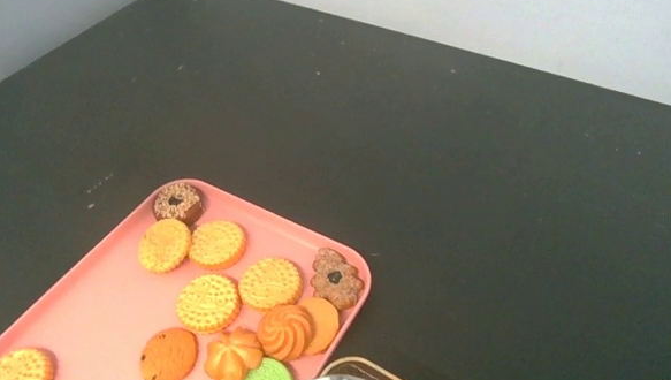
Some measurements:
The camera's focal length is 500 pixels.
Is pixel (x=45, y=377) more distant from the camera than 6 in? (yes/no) Yes.
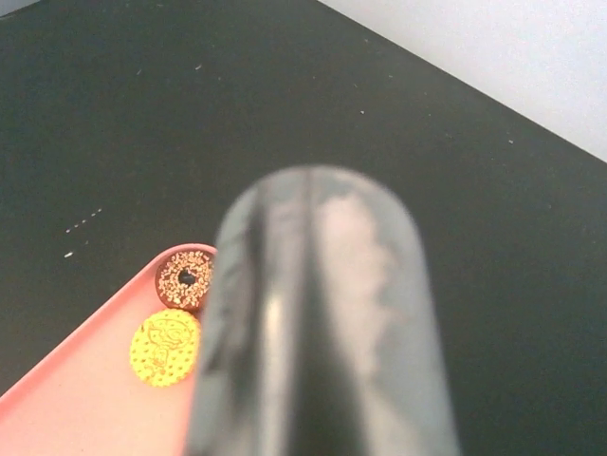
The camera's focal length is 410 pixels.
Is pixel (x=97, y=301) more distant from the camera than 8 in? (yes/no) Yes.
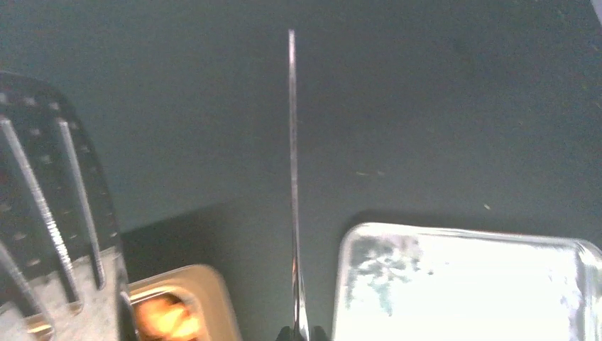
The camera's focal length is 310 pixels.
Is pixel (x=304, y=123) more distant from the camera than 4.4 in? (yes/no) Yes.
